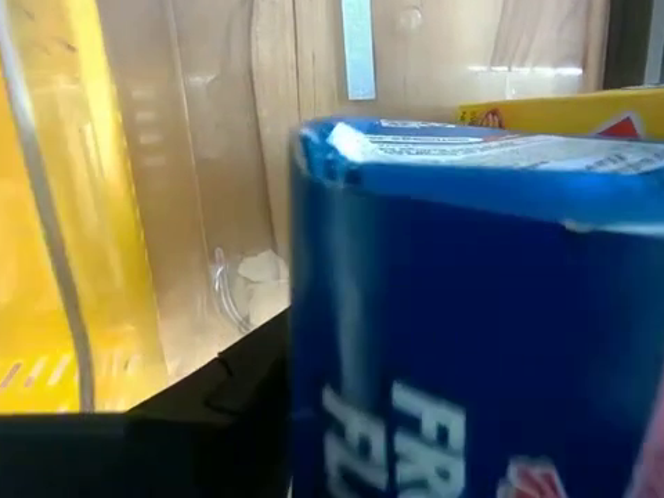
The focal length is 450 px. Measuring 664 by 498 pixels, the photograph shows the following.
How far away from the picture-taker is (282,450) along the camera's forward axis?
7.9 centimetres

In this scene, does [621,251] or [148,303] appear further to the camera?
[148,303]

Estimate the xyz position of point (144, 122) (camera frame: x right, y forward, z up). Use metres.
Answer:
(-0.059, 0.146, 0.040)

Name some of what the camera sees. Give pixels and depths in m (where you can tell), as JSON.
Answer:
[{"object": "yellow box", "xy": [643, 112]}, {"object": "blue cereal box", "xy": [505, 318], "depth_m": 0.044}]

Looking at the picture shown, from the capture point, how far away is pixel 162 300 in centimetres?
16.1

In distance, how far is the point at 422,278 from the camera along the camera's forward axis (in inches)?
1.83

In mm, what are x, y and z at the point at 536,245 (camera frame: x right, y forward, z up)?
(19, 41, 0)

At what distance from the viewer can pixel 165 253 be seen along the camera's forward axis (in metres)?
0.157

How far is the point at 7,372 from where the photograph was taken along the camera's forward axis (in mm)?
155

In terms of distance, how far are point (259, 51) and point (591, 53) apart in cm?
12.1

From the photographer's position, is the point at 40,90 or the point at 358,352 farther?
the point at 40,90

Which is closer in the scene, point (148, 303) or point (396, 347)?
point (396, 347)

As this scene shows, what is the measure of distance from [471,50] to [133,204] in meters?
0.126

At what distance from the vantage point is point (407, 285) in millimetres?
48

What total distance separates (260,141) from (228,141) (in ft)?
0.034

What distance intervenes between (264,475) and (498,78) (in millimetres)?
148

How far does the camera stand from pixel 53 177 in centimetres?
14.2

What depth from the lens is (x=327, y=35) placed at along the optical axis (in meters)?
0.147
